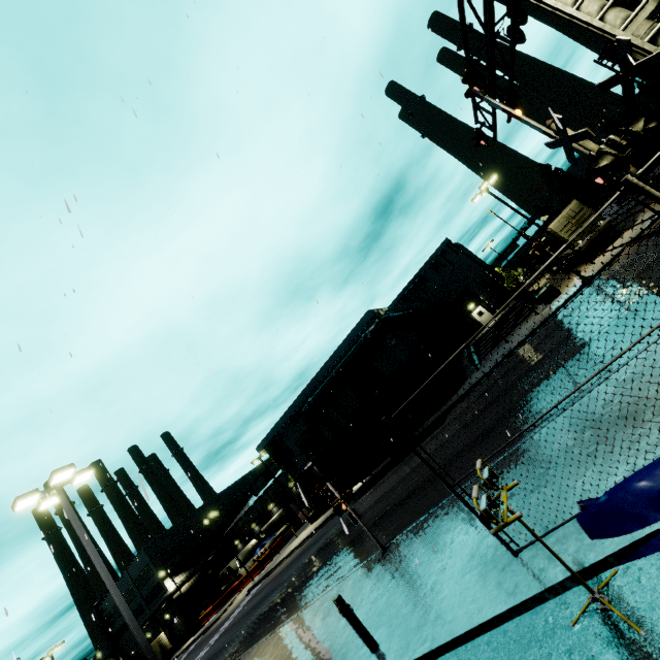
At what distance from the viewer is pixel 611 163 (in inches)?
281

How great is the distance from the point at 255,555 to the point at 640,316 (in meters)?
54.2

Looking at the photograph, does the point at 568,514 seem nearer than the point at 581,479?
Yes

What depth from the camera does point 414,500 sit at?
46.1ft

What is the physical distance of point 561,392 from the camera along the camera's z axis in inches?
413

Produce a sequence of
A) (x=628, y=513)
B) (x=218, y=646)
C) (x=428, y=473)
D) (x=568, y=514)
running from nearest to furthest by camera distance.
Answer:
(x=628, y=513)
(x=568, y=514)
(x=428, y=473)
(x=218, y=646)

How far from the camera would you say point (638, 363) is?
7410 millimetres

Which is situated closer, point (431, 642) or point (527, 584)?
point (527, 584)

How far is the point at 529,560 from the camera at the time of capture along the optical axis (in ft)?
17.3

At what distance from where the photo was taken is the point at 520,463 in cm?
819

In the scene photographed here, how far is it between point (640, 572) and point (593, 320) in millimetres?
12908

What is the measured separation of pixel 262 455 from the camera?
132 feet

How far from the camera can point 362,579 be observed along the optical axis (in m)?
10.7

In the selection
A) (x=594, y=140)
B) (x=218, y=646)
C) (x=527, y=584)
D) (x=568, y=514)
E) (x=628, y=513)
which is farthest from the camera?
(x=594, y=140)

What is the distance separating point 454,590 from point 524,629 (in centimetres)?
192

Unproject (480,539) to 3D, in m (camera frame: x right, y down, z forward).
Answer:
(3.14, 4.39, 6.91)

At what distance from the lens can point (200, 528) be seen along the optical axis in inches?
2403

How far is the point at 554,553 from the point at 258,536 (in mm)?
61702

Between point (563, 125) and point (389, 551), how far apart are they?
12.6 metres

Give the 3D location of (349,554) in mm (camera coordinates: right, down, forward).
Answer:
(905, 10636, 15648)

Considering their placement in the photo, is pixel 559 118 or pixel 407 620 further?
pixel 559 118

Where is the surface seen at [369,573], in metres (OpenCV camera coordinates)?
(1.27, 7.77, 10.52)

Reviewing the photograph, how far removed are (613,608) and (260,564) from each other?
159 feet
